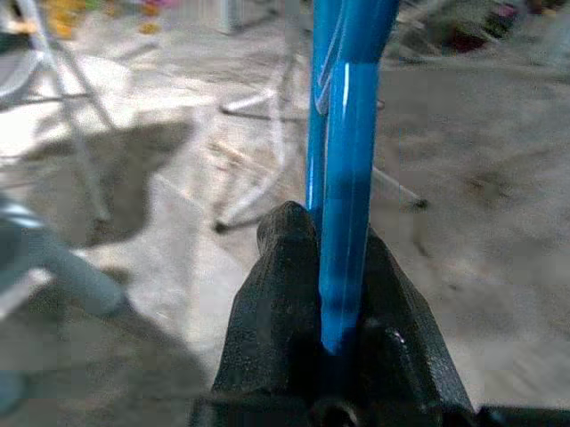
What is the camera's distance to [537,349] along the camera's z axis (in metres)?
0.795

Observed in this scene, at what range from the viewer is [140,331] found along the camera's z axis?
833mm

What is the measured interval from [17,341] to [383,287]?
1043mm

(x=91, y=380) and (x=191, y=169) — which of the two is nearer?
(x=91, y=380)

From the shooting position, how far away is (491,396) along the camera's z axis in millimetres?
738

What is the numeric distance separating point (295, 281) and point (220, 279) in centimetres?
85.9

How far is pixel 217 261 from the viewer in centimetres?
92.3

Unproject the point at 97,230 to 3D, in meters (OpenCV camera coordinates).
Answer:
(-0.511, 0.056, 0.989)

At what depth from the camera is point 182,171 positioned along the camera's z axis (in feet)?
3.695

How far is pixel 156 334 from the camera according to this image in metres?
0.827

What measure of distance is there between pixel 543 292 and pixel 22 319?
123.9cm

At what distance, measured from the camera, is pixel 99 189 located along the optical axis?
988mm

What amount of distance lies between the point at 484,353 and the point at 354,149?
0.904 metres

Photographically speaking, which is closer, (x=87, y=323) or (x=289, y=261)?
(x=289, y=261)

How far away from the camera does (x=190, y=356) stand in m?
0.799

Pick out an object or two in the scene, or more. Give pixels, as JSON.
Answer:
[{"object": "bar", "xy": [346, 159]}]

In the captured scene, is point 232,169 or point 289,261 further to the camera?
point 232,169

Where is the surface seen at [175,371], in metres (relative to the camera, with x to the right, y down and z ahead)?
(-0.237, 0.350, 0.788)
